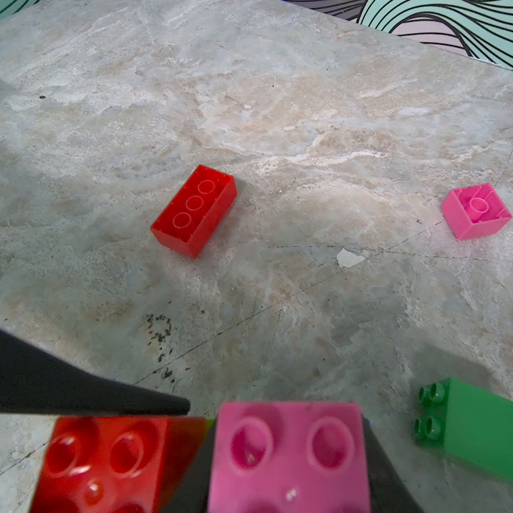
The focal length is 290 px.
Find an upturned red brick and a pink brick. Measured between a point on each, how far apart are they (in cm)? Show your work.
Upturned red brick: at (194, 210), depth ≈ 20.5 cm
Pink brick: at (289, 457), depth ≈ 5.5 cm
Offset across the image ≈ 9.2 cm
Depth offset = 20.5 - 5.5 = 15.0 cm
Distance = √(offset across the image² + depth offset²) = √(9.2² + 15.0²) = 17.6 cm
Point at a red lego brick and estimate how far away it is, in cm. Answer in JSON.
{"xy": [114, 461], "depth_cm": 7.0}
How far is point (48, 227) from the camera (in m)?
0.223
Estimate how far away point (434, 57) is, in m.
0.353
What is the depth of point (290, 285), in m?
0.202
